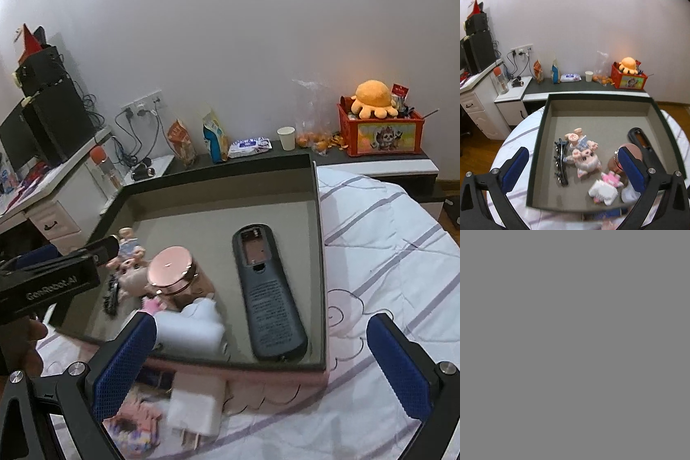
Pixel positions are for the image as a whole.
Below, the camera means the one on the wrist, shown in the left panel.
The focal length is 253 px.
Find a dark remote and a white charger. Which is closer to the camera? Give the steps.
Dark remote: at (269, 291), depth ≈ 21.8 cm
White charger: at (195, 406), depth ≈ 16.0 cm
Depths: 16.0 < 21.8
Answer: white charger
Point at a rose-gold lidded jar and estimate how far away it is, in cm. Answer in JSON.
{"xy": [171, 271], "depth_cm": 20.7}
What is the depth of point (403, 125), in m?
0.768
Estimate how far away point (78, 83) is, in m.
0.849
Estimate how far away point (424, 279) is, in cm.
20.0
